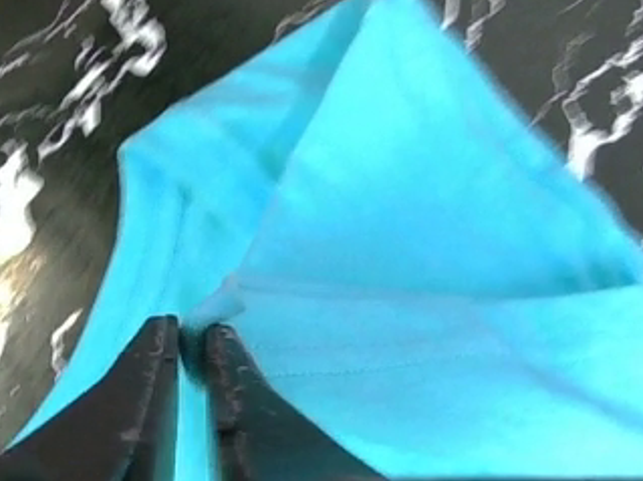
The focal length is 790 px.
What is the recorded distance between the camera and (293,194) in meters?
0.274

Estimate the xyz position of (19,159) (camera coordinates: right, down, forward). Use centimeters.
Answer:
(-10.6, -2.8, 26.4)

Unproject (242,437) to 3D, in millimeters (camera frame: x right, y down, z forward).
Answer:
(-9, 23, 90)

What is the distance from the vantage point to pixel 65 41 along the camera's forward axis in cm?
26.9

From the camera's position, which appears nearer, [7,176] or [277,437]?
[277,437]

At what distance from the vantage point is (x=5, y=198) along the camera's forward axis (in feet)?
0.862

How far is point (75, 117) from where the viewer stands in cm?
26.8

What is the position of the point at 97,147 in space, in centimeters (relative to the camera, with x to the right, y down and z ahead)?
(-7.9, -3.3, 26.9)

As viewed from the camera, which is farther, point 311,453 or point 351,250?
point 351,250

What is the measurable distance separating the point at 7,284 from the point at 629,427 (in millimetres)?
213

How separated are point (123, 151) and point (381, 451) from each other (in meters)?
0.130

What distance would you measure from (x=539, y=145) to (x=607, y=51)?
0.045m

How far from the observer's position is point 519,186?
11.37 inches

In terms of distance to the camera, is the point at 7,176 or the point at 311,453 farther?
the point at 7,176

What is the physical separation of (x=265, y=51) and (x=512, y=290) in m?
0.122

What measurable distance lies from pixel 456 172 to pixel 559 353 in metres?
0.070

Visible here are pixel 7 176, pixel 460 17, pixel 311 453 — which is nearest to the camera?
pixel 311 453

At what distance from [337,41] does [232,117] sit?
0.048m

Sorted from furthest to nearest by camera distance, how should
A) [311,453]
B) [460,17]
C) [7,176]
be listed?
[460,17]
[7,176]
[311,453]

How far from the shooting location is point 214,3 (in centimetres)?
27.9

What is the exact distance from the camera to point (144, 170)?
26.3cm

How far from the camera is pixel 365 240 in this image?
0.915 ft

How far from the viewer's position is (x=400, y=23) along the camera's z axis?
28.2 cm
